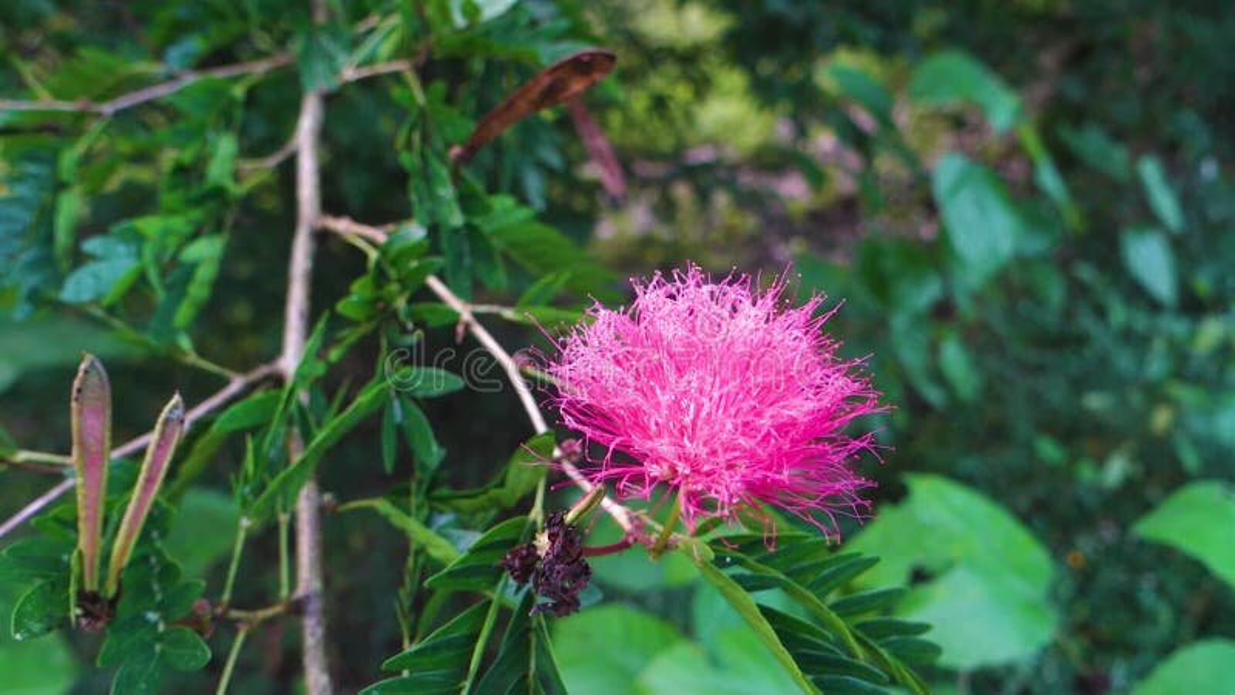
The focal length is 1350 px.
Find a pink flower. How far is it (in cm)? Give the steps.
Location: (718, 400)
Edge pixels: (558, 345), (869, 447)
Span in the image = √((869 - 558)² + (447 - 345)²) = 327 px
Physical span ≈ 6.1 cm
Distance = focal length · physical span / span in the image = 1350 · 6.1 / 327 = 25.2 cm
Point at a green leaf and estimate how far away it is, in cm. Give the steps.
Location: (964, 572)
Edge pixels: (885, 505), (1039, 647)
Span in the image = √((1039 - 885)² + (647 - 505)²) = 209 px
Physical span ≈ 6.7 cm
Distance = focal length · physical span / span in the image = 1350 · 6.7 / 209 = 43.3 cm
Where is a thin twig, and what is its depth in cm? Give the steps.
Location: (494, 351)
Edge pixels: (331, 215), (633, 530)
Span in the image = √((633 - 331)² + (530 - 215)²) = 436 px
Physical span ≈ 8.3 cm
Distance = focal length · physical span / span in the image = 1350 · 8.3 / 436 = 25.7 cm
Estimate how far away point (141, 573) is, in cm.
25.7
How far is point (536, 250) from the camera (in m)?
0.308
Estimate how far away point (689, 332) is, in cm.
25.2
